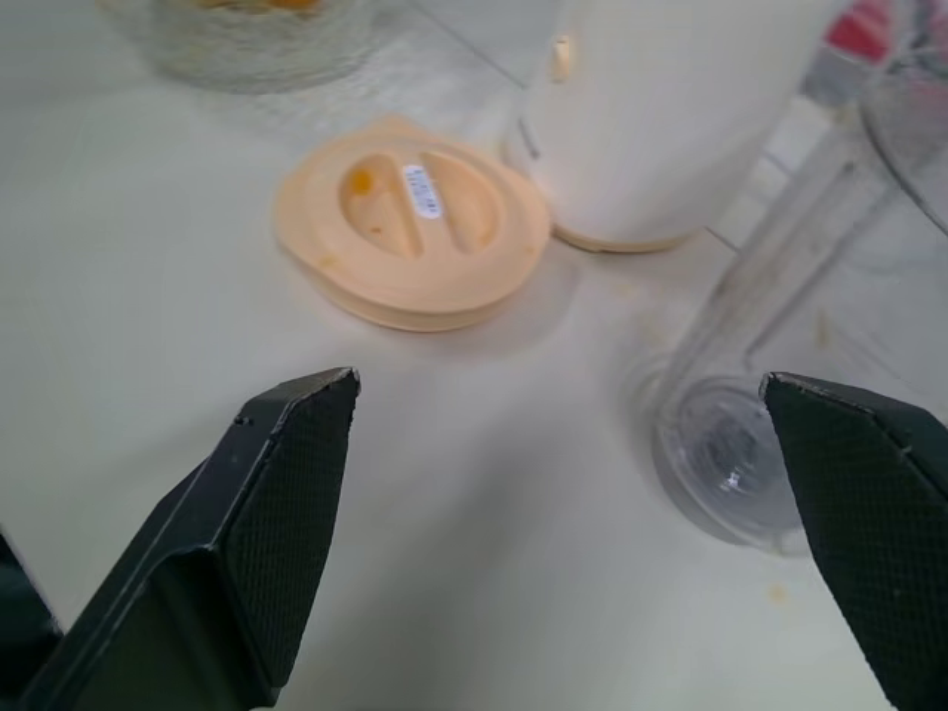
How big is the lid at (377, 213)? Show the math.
Physical size ≈ 12.3 cm
Opposite edges: (292, 171), (522, 286)
Size in pixels = √((522 − 292)² + (286 − 171)²) = 257 px
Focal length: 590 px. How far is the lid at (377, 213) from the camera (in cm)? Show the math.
Distance = focal length × physical size / size in pixels = 590 × 12.3 / 257 = 28.2 cm
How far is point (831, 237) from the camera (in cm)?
15.3
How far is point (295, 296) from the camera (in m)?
0.260
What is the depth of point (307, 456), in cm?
7.8
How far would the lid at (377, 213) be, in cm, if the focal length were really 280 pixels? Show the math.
Distance = focal length × physical size / size in pixels = 280 × 12.3 / 257 = 13.4 cm
